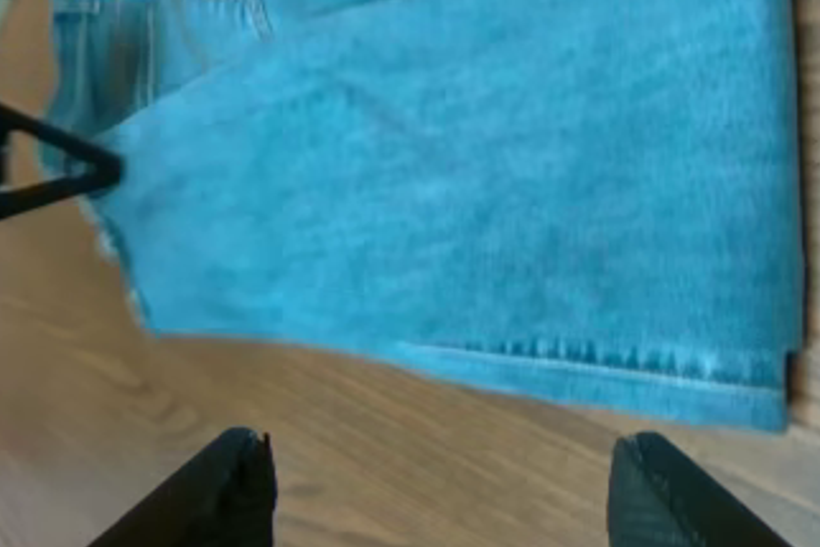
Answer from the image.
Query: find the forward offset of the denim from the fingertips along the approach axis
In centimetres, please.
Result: roughly 31.2 centimetres
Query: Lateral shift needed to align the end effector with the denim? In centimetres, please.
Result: left: 0.5 centimetres
